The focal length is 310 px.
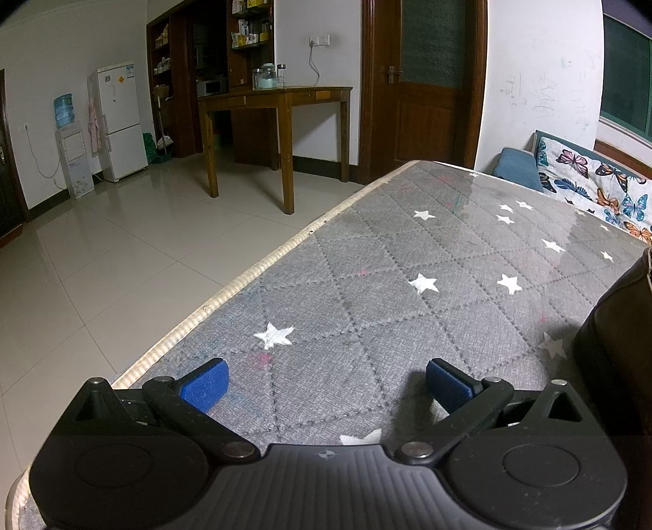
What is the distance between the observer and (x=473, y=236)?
0.284 m

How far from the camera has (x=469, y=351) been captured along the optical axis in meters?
0.164

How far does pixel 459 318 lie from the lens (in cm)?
18.8

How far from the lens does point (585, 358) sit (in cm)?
13.7

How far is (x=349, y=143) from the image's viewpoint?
7.361 feet

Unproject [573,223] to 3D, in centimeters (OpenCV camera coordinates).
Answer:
(36.3, -6.9, 33.7)

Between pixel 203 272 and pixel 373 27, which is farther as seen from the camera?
pixel 373 27

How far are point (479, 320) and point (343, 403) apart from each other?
111 mm

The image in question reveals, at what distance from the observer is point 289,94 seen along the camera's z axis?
1.499 m

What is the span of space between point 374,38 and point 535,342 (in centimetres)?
226.4

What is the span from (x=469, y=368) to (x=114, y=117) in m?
3.867

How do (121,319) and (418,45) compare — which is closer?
(121,319)

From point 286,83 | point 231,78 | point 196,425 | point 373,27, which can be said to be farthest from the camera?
point 231,78

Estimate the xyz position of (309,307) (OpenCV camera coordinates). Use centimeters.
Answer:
(-1.1, 2.8, 19.9)

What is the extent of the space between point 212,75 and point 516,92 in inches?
140.67

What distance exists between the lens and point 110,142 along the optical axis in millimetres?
2629

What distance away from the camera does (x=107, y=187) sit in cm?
286.1

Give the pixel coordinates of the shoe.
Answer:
(615, 343)
